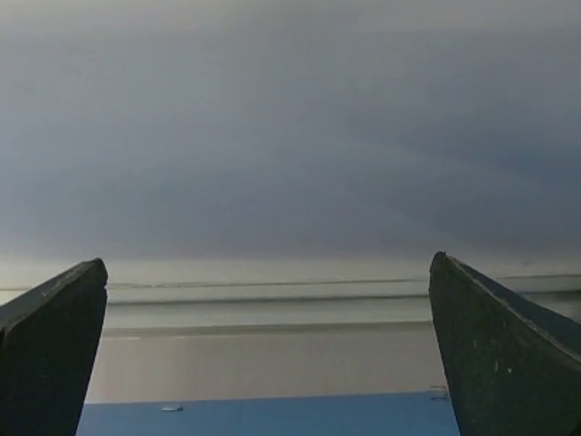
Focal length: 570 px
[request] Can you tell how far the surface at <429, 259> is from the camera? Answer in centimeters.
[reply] 35.3
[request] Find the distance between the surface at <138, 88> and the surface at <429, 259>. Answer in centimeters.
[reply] 23.0
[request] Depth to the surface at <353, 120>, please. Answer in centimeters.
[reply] 19.8
